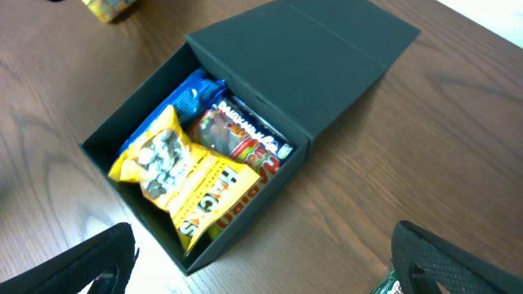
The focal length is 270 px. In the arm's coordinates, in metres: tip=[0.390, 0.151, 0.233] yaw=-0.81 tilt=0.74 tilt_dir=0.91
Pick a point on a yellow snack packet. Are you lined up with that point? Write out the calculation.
Yellow snack packet: at (194, 183)
Going straight down, the gripper lands at: (285, 232)
Error right in the picture ≈ -0.097 m
Error up in the picture ≈ 0.052 m
Picture right, in the arm's axes = (cos(yaw), sin(yaw)) = (cos(-0.81), sin(-0.81)) = (0.689, -0.724)
Picture up, in the arm's axes = (-sin(yaw), cos(yaw)) = (0.724, 0.689)
Move = error right × picture right + error up × picture up = -0.097 × (0.689, -0.724) + 0.052 × (0.724, 0.689) = (-0.029, 0.106) m
Goal = tip + move = (0.390, 0.151) + (-0.029, 0.106) = (0.361, 0.257) m
Distance to move = √((-0.029)² + 0.106²) = 0.110 m
Lined up (within 0.02 m)? 0.110 ≥ 0.02, so no
